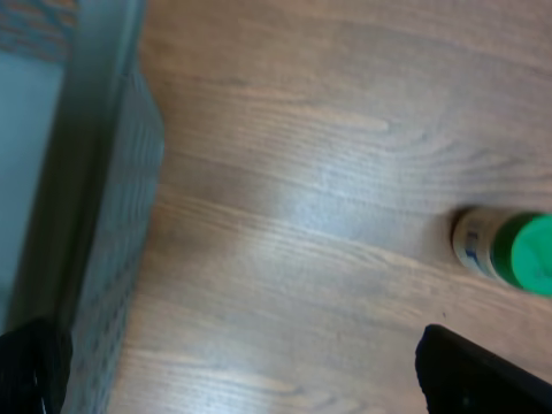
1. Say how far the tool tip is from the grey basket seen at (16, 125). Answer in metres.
0.367 m
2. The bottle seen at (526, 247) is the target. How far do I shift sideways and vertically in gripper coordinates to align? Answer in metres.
right: 0.224 m, then down: 0.083 m
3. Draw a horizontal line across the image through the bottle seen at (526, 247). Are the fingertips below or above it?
below
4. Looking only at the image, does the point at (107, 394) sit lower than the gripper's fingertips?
yes
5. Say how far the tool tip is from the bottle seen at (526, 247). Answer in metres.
0.296 m
